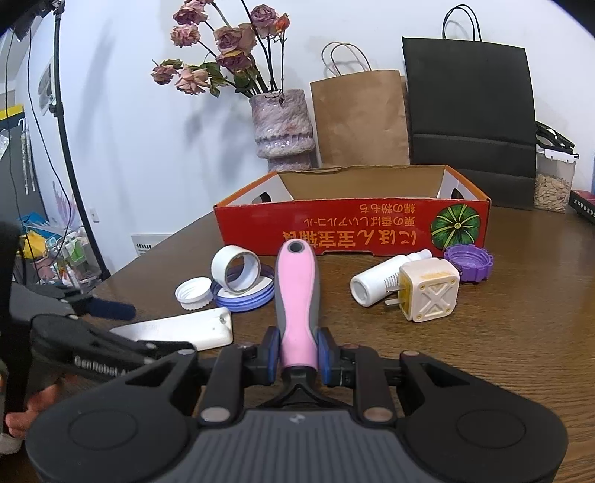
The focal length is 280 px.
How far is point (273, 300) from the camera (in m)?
0.269
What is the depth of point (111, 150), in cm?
95.3
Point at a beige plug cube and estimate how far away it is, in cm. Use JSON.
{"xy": [428, 284], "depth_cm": 19.1}
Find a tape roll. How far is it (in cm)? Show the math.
Position in the image: (240, 284)
Edges: (212, 260), (258, 278)
Apparent span = √((258 − 212)² + (278 − 260)²) = 49 px
Real span ≈ 5.1 cm
Depth = focal length × real span / apparent span = 280 × 5.1 / 49 = 29.1 cm
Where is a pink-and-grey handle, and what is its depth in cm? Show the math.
Position in the image: (296, 274)
Edges: (275, 304), (319, 304)
Apparent span = 319 − 275 = 44 px
Real span ≈ 2.5 cm
Depth = focal length × real span / apparent span = 280 × 2.5 / 44 = 15.9 cm
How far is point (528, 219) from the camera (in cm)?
35.7
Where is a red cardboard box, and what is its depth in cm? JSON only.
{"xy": [379, 210], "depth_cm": 28.1}
